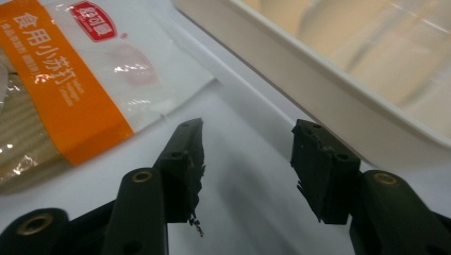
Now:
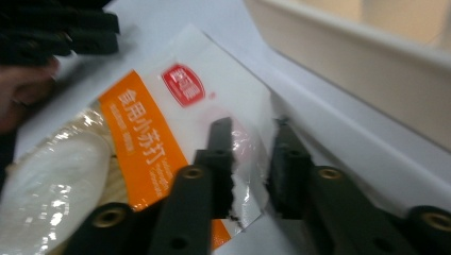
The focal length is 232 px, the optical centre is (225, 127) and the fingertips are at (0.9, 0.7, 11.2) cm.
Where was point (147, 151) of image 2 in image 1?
[55, 74]
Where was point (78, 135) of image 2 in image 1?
out of view
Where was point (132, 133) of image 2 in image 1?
[34, 56]
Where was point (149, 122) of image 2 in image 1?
[55, 49]
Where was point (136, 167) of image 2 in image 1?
[43, 84]
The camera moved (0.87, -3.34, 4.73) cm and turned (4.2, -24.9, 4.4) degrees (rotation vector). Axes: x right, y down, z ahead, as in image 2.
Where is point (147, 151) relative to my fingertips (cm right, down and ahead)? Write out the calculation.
Match in image 1: (55, 74)
Lens distortion: small
With the camera's turn undone = (55, 74) rotated by (-4.2, 24.9, -4.4) degrees = (177, 107)
Parallax in y = 107 − 151 = -44 px
Pixels from centre = 107 − 127 = -20 px
Depth = (focal length × move down − pixels from centre × move ahead) / parallax = (232 × (-3.34) − (-20) × 4.73) / (-44) = (-774.88 − (-94.6)) / (-44) = -680.28 / (-44) = 15.5 cm
Right of the camera = (x − centre x) × depth / focal length = (147 − 225) × 15.5 / 232 = -5.2 cm
Down from the camera = (y − centre y) × depth / focal length = (151 − 127) × 15.5 / 232 = 1.6 cm
From the fingertips = (right, down, depth) − fingertips = (-5.2, 1.6, 15.5) − (0.9, 0.7, 11.2) = (-6.1, 0.9, 4.3) cm
Is that point where the fingertips would close? no
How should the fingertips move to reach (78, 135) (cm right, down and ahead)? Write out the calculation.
Match in image 1: out of view, so can't triangulate
Depth ≈ 17.1 cm
Right of the camera = (x − centre x) × depth / focal length = (78 − 225) × 17.1 / 232 = -10.8 cm
Down from the camera = (y − centre y) × depth / focal length = (135 − 127) × 17.1 / 232 = 0.6 cm
From the fingertips = (right, down, depth) − fingertips = (-10.8, 0.6, 17.1) − (0.9, 0.7, 11.2) = (-11.7, -0.1, 5.9) cm
Is that point where the fingertips would close? no
